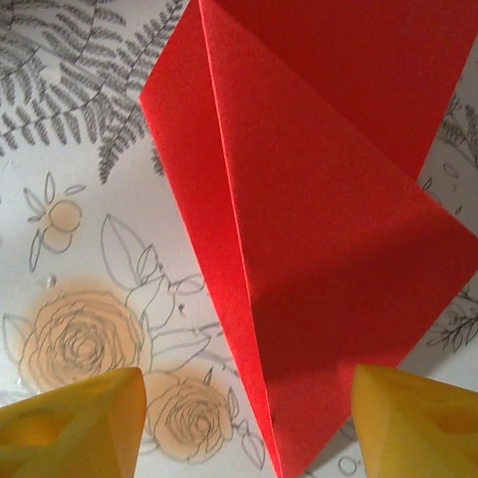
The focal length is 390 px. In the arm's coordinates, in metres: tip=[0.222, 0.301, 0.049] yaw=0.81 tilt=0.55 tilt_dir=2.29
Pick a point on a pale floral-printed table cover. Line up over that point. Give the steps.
Pale floral-printed table cover: pixel (64, 279)
Where the gripper would land: (242, 360)
Offset right in the image: about -0.058 m
Offset up in the image: about 0.028 m
Image right, in the arm's axes = (cos(yaw), sin(yaw)) = (cos(0.81), sin(0.81)) = (0.689, 0.724)
Image up, in the arm's axes = (-sin(yaw), cos(yaw)) = (-0.724, 0.689)
Move = offset right * image right + offset up * image up = -0.058 * (0.689, 0.724) + 0.028 * (-0.724, 0.689) = (-0.060, -0.023) m
Goal = tip + move = (0.222, 0.301) + (-0.060, -0.023) = (0.162, 0.278) m
Length of the move = sqrt((-0.060)^2 + (-0.023)^2) = 0.064 m
Lined up before moving (within 0.02 m)? 0.064 >= 0.02, so no
